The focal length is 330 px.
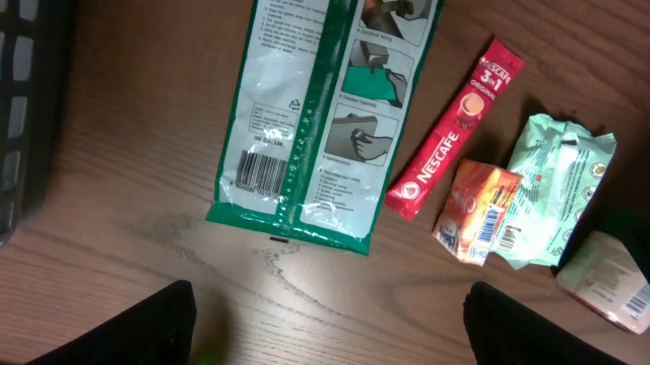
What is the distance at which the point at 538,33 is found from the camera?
26.2 cm

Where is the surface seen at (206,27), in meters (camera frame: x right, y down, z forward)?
(-0.091, -0.117, 0.246)

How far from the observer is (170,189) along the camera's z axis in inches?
10.71

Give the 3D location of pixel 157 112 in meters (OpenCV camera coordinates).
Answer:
(-0.133, -0.056, 0.257)

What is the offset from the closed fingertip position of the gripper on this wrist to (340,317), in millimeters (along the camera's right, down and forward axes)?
(13, 93, 214)

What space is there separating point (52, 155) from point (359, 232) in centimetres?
25.4

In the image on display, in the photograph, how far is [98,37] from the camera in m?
0.243

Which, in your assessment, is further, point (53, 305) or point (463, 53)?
point (53, 305)

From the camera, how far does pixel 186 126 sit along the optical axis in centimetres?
26.1

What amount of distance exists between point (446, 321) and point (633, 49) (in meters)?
0.284

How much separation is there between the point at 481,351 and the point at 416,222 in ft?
0.686

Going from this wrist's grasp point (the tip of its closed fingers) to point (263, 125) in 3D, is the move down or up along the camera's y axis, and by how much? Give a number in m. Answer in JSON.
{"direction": "up", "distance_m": 0.078}

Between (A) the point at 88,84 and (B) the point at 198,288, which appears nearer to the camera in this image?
(A) the point at 88,84

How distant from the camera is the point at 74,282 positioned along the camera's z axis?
28.6 cm

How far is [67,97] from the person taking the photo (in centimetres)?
25.1

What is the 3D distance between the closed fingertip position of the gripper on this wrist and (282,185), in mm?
172

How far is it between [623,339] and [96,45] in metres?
0.550

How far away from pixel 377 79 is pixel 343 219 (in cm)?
11.2

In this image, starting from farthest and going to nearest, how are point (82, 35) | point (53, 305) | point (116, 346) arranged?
point (53, 305), point (82, 35), point (116, 346)

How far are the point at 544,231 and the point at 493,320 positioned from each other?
0.236 meters

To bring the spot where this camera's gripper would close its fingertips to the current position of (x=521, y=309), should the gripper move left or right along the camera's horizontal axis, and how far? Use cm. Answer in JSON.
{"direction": "right", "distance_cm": 4.5}

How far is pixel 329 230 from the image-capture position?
0.894 feet

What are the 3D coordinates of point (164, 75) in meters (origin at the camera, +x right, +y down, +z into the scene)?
(-0.126, -0.083, 0.252)

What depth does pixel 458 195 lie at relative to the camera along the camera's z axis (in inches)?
10.41

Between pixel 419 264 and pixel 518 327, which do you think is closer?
pixel 518 327

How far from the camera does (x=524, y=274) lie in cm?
31.0

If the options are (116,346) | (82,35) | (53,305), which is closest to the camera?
(116,346)
